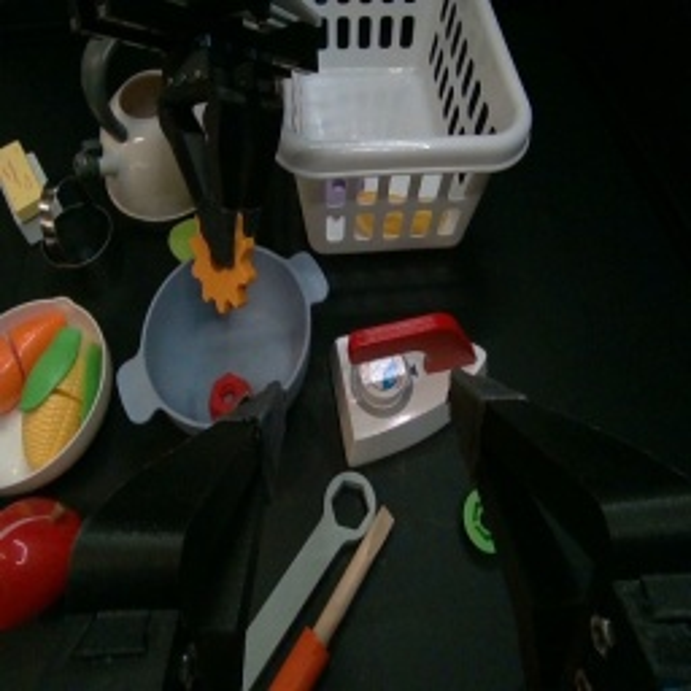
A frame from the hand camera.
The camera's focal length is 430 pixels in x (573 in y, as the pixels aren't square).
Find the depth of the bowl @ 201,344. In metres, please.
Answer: 0.336
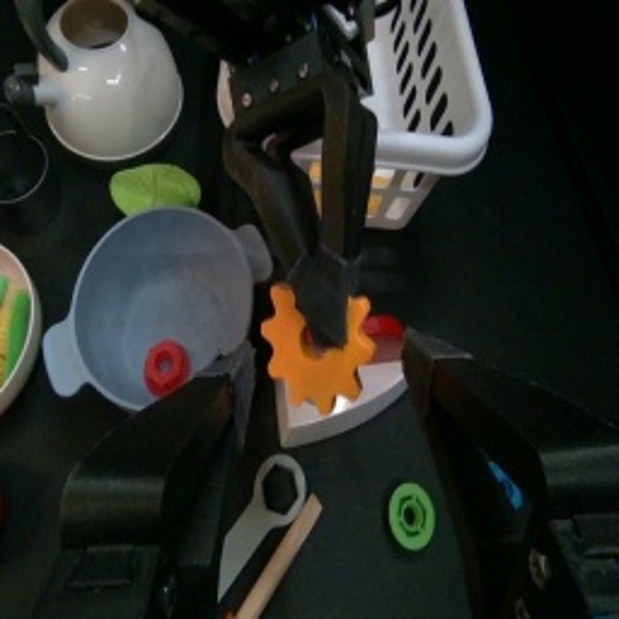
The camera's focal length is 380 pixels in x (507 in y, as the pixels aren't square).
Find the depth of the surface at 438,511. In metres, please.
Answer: 0.280
